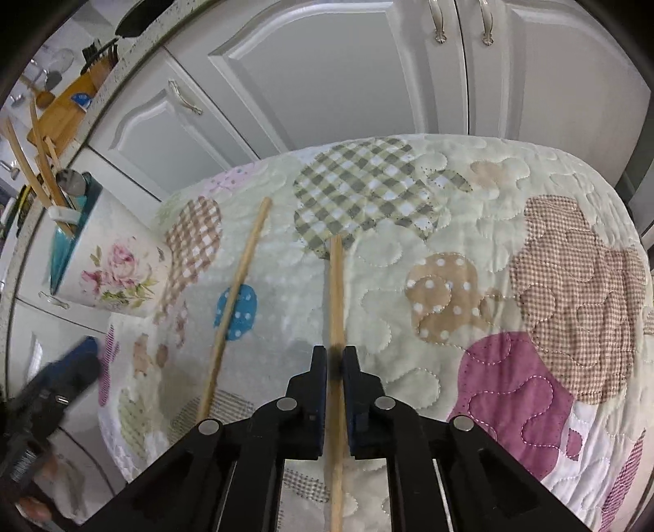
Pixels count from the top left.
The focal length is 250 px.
d(the surface at (532, 216), the patchwork quilted cloth located at (511, 254)) (cm): 3
lens-to-surface at (354, 355) distance (cm): 11
the surface at (319, 307) to the surface at (200, 288) dist (cm): 11
distance camera to the patchwork quilted cloth located at (511, 254) (cm): 11
viewer distance to the surface at (512, 271) (cm): 11
measured depth of the surface at (191, 177) (cm): 57
